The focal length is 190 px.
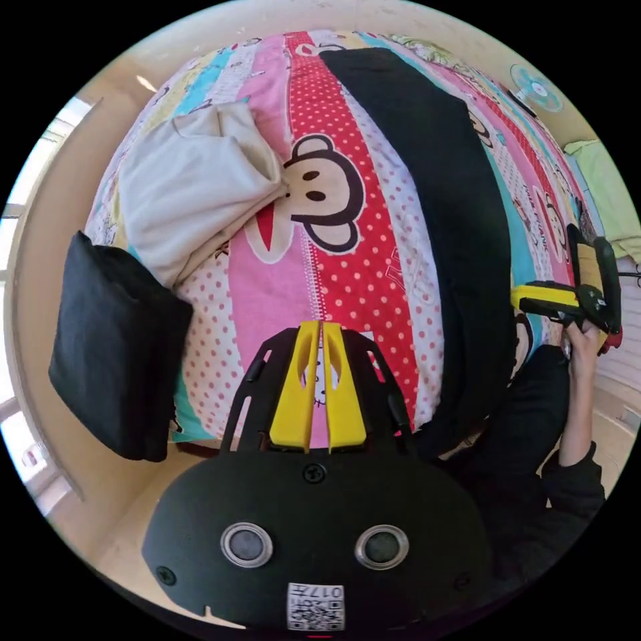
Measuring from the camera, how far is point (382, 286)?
0.215 m

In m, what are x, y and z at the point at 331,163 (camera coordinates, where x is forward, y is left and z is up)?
(0.200, -0.010, 0.226)

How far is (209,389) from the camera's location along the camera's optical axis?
235 millimetres

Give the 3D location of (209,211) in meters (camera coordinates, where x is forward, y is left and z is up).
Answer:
(0.170, 0.132, 0.134)

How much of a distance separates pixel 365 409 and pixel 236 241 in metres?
0.248

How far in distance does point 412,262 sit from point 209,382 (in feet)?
1.041

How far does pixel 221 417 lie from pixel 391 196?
1.295 ft

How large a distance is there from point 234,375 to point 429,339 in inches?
10.18

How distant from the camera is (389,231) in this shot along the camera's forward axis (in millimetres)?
210

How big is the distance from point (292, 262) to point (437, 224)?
191mm

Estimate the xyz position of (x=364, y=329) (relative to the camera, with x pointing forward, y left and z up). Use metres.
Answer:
(0.218, -0.048, -0.002)

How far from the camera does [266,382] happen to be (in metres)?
0.080

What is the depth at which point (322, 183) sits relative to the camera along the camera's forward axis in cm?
20.5

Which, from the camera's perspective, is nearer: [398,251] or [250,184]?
[250,184]

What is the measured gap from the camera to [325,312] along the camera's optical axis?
218mm

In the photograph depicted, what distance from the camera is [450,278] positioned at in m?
0.199

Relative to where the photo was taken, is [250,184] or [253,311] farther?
[253,311]

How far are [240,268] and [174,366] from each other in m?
0.178

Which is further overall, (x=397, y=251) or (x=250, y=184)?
(x=397, y=251)

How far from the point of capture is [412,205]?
0.206 meters

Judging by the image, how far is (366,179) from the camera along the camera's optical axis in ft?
0.665
